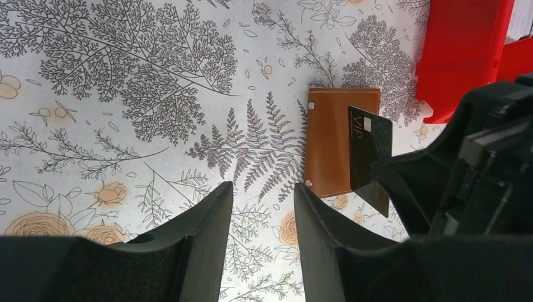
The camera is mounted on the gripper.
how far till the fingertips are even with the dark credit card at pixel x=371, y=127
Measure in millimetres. 70
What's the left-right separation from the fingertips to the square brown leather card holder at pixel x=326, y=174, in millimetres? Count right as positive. +59
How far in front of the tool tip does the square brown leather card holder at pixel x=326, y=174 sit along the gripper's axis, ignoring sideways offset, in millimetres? 71
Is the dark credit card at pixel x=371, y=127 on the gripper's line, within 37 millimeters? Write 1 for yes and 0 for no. 0
